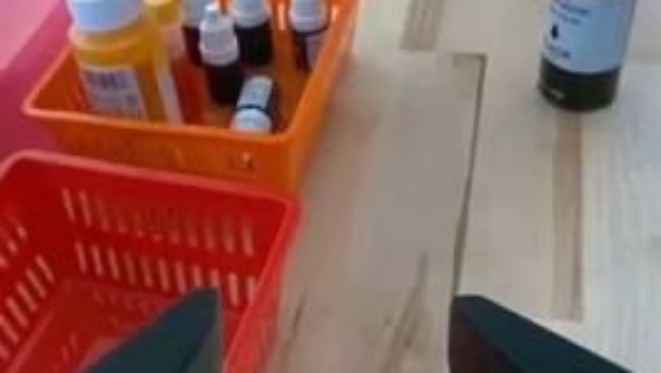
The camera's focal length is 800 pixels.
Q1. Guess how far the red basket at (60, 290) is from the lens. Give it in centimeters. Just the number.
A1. 30.3

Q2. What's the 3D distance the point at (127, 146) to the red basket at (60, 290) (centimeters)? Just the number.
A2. 6.2

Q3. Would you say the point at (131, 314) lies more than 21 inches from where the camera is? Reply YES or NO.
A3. NO

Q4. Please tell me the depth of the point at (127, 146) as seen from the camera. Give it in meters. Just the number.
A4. 0.298

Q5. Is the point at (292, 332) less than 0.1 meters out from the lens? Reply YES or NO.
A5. NO

